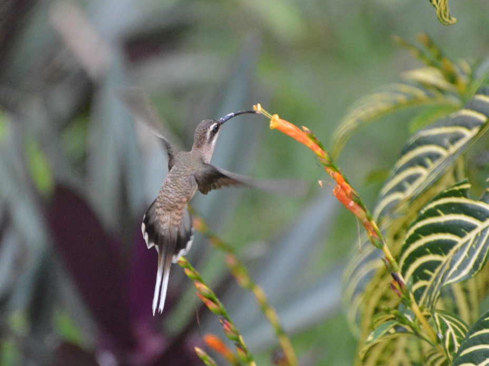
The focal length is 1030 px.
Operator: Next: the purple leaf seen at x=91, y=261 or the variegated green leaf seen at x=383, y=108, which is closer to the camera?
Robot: the variegated green leaf
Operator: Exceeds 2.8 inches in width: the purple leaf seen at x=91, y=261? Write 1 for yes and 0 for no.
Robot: 0
